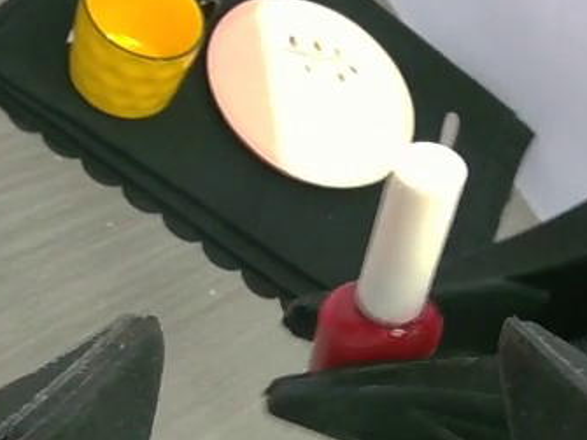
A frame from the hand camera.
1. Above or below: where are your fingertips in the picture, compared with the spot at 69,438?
Above
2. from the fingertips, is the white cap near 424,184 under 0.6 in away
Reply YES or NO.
NO
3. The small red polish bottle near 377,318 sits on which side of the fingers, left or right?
Right
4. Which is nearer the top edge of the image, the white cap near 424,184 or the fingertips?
The white cap near 424,184
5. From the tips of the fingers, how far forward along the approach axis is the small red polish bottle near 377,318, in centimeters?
~1.2 cm
